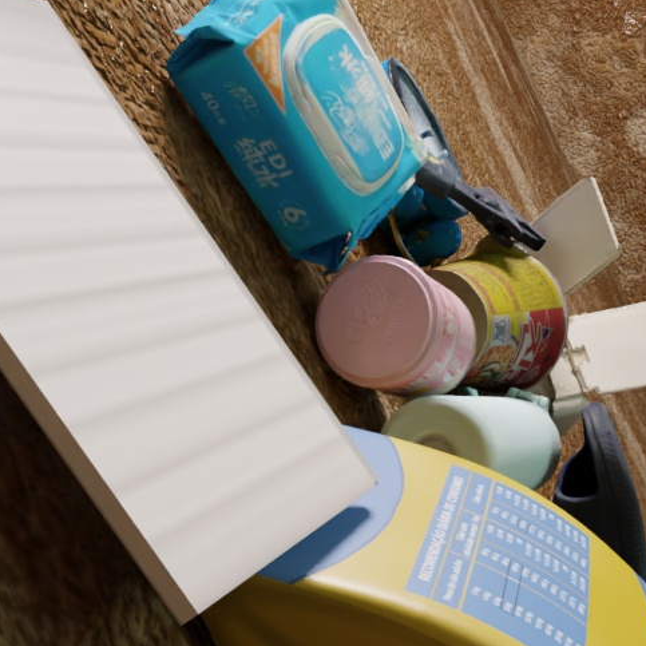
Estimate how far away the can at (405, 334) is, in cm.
64.7
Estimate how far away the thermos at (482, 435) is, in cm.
71.5
